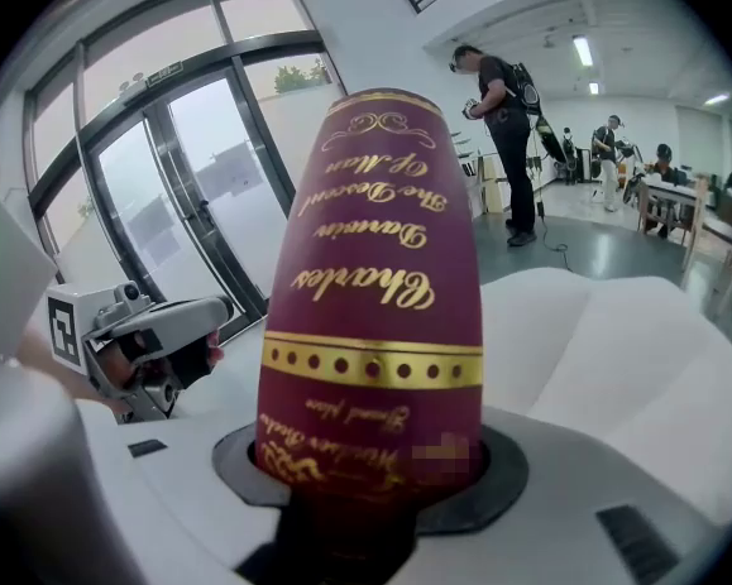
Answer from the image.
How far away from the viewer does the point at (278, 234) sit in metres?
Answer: 1.78
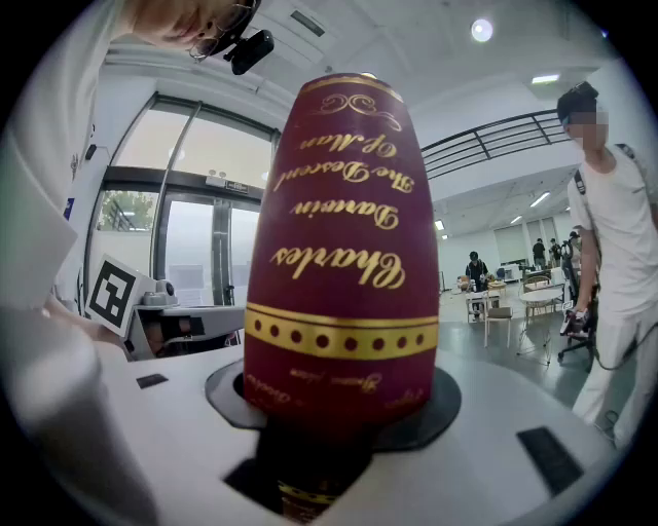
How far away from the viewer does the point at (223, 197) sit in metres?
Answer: 1.94
